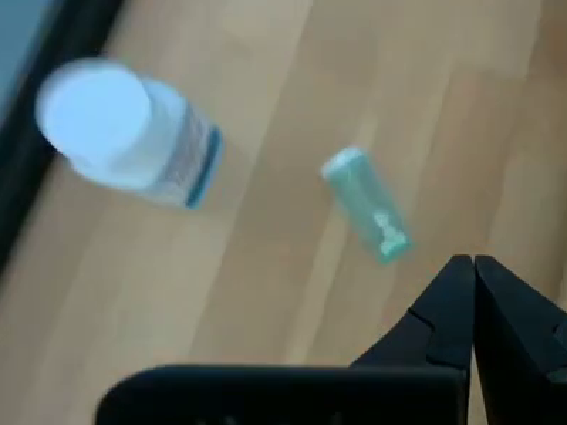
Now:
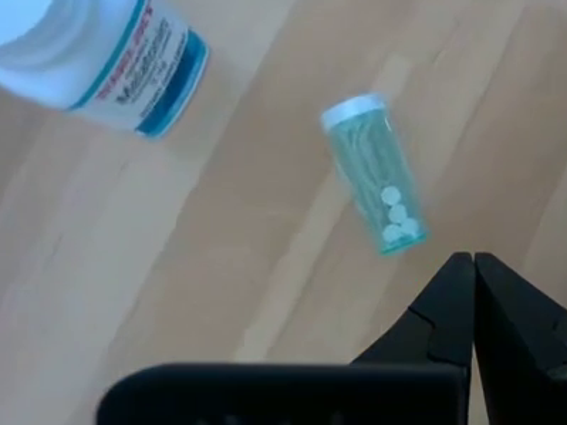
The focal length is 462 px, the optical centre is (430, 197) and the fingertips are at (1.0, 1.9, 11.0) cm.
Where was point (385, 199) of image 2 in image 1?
[377, 221]
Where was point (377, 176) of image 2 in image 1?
[369, 206]
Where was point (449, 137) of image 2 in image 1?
[416, 168]
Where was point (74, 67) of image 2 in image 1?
[153, 162]
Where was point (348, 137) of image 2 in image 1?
[344, 179]
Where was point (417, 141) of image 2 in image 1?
[392, 175]
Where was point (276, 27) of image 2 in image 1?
[271, 111]
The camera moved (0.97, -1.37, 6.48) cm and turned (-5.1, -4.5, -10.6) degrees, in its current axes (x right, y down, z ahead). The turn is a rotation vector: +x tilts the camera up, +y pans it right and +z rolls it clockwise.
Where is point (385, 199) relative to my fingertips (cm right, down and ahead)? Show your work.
In image 1: (377, 221)
Lens distortion: small
Without the rotation = (377, 221) rotated by (5.1, 4.5, 10.6) degrees = (414, 173)
Shift in x = 414 - 385 = 29 px
Pixels from centre = 414 - 430 = -16 px
Depth = (focal length × move right - pixels from centre × move ahead) / shift = (462 × 0.97 - (-16) × 6.48) / 29 = (448.14 - (-103.68)) / 29 = 551.82 / 29 = 19.0 cm
Right of the camera = (x - centre x) × depth / focal length = (385 - 430) × 19.0 / 462 = -1.9 cm
Down from the camera = (y - centre y) × depth / focal length = (199 - 197) × 19.0 / 462 = 0.1 cm
Offset = (right, down, depth) - fingertips = (-1.9, 0.1, 19.0) - (1.0, 1.9, 11.0) = (-2.9, -1.8, 8.0) cm
Would closing now pinch that exact spot? no
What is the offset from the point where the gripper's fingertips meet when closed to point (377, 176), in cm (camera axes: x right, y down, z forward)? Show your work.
In image 1: (369, 206)
Lens distortion: small
Without the rotation = (369, 206) rotated by (5.1, 4.5, 10.6) degrees = (408, 157)
Shift in x = 408 - 377 = 31 px
Pixels from centre = 408 - 430 = -22 px
Depth = (focal length × move right - pixels from centre × move ahead) / shift = (462 × 0.97 - (-22) × 6.48) / 31 = (448.14 - (-142.56)) / 31 = 590.7 / 31 = 19.1 cm
Right of the camera = (x - centre x) × depth / focal length = (377 - 430) × 19.1 / 462 = -2.2 cm
Down from the camera = (y - centre y) × depth / focal length = (176 - 197) × 19.1 / 462 = -0.9 cm
Offset = (right, down, depth) - fingertips = (-2.2, -0.9, 19.1) - (1.0, 1.9, 11.0) = (-3.2, -2.8, 8.1) cm
Would closing now pinch that exact spot? no
